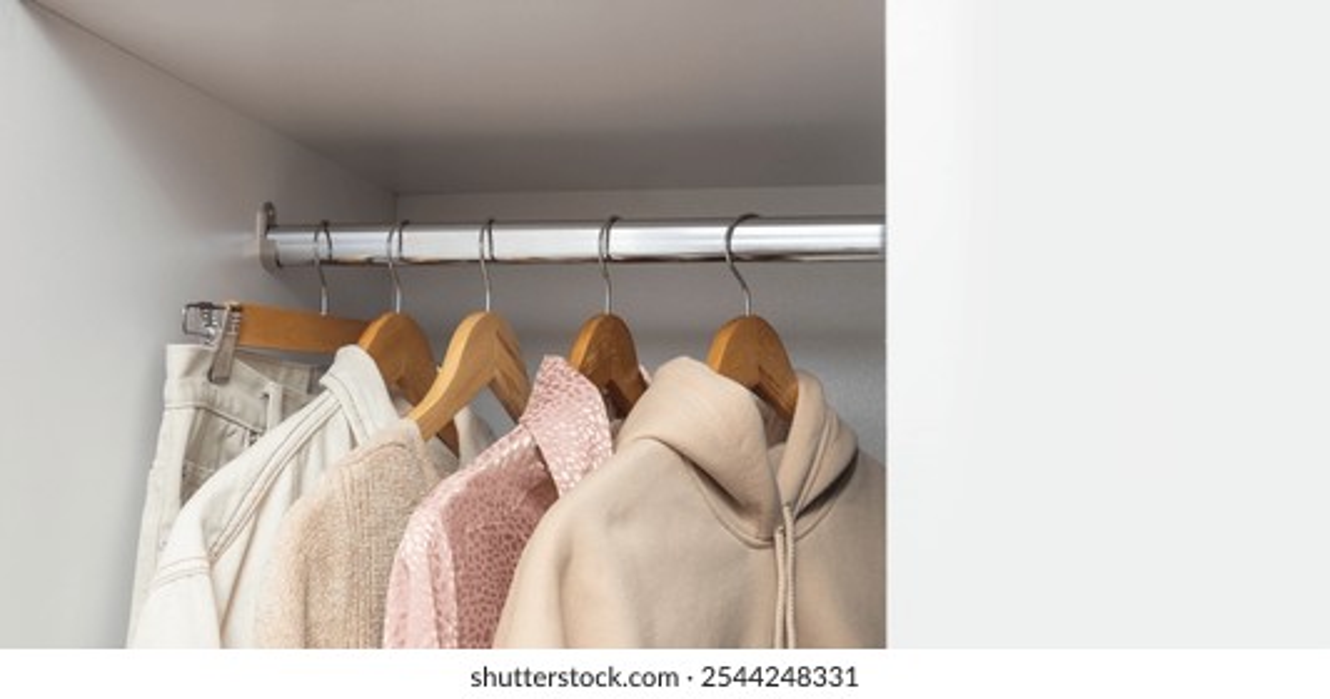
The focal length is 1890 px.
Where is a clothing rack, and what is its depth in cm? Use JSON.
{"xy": [572, 240], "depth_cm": 143.7}
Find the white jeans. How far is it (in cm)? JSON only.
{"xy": [208, 433], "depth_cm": 139.9}
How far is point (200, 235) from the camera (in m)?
1.456
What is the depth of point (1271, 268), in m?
0.990
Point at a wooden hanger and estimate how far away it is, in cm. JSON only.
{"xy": [475, 368], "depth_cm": 138.6}
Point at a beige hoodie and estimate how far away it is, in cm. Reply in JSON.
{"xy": [709, 530], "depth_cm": 128.9}
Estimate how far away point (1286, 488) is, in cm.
97.8
